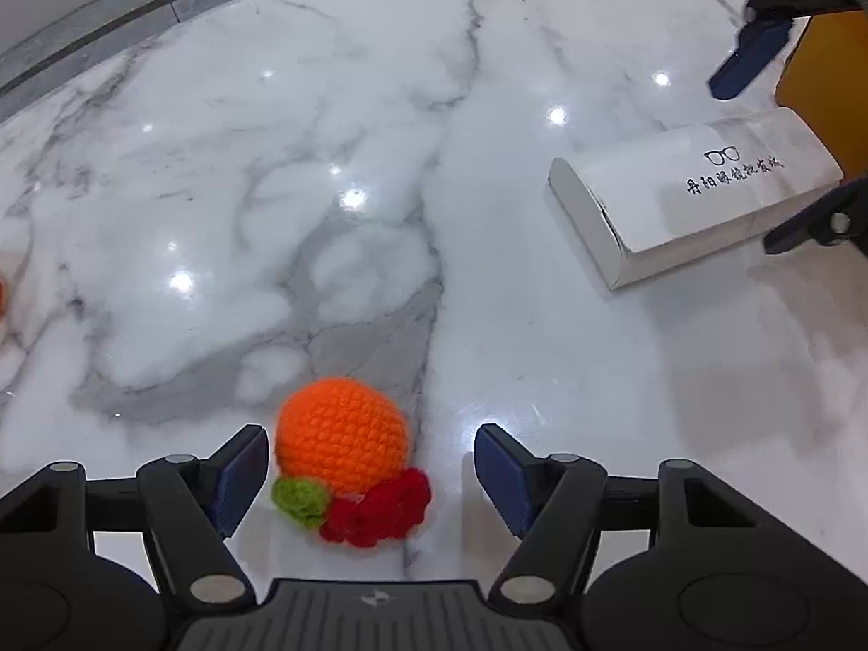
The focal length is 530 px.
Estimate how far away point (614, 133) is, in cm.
22.4
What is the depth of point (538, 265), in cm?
19.9
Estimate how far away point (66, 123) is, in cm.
27.3
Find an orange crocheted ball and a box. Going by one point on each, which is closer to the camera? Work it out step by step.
Orange crocheted ball: pixel (343, 435), depth ≈ 14.3 cm
Box: pixel (657, 202), depth ≈ 17.4 cm
Depths: 14.3 < 17.4
Closer to the camera: orange crocheted ball
